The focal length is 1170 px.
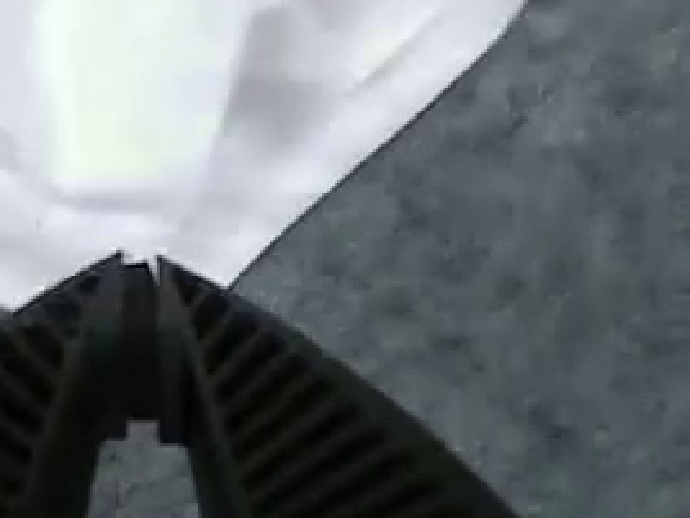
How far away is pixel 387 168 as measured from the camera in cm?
20.1

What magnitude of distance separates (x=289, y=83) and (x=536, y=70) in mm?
44

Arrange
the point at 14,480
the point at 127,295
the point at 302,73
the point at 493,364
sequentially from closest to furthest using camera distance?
the point at 14,480 < the point at 127,295 < the point at 302,73 < the point at 493,364

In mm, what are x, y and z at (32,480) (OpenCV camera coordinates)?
(-26, 18, 96)

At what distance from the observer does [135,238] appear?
18.6 centimetres

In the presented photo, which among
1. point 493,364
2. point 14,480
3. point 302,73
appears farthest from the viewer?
point 493,364

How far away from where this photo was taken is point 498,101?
20.2 cm

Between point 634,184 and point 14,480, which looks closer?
point 14,480

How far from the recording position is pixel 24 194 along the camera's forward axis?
182mm

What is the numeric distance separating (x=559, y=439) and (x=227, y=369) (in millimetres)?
135

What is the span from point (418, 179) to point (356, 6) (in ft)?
0.11

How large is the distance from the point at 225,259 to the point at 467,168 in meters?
0.04

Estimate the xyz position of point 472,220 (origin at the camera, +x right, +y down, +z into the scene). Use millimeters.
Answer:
(22, -7, 210)

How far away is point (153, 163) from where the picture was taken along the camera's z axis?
0.18 m

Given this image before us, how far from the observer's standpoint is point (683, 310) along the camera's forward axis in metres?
0.23

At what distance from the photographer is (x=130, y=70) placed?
0.18 meters

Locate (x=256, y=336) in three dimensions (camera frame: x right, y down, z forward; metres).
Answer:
(-0.009, 0.008, 0.117)

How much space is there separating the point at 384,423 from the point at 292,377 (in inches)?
0.44

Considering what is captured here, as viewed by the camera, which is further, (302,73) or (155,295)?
(302,73)

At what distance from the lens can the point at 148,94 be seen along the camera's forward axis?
0.18 metres

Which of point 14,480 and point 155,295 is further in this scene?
point 155,295

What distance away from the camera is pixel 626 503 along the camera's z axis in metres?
0.25

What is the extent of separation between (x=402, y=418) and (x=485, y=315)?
0.373 ft
